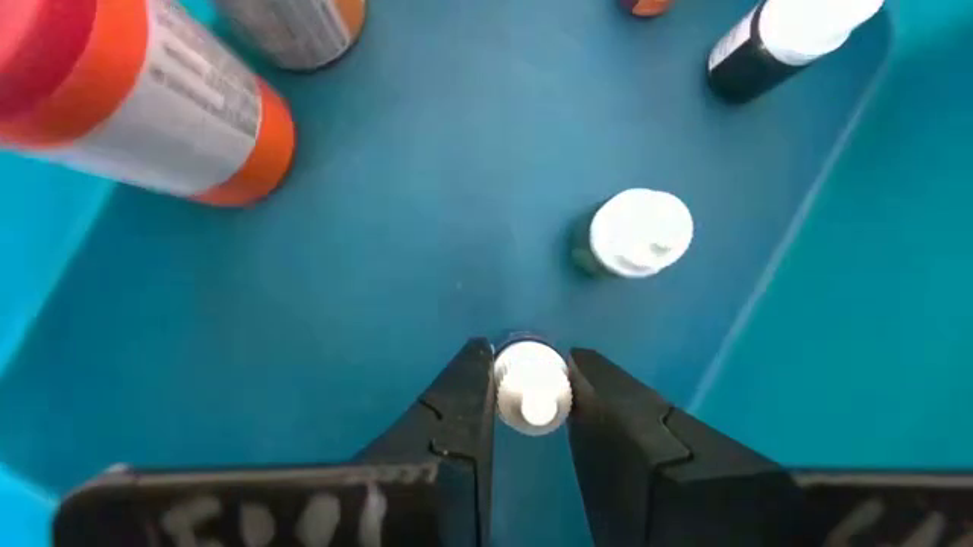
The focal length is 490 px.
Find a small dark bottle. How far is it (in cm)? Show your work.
Location: (531, 386)
Edge pixels: (528, 337), (537, 434)
Apparent size = √((537 - 528)² + (434 - 337)²) = 97 px
Actual size ≈ 1.9 cm
Depth = focal length × actual size / apparent size = 490 × 1.9 / 97 = 9.6 cm
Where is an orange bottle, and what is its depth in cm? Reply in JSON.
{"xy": [167, 99], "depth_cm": 7.8}
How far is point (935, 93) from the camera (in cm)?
11.9
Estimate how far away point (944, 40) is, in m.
0.12
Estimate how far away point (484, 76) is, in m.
0.13
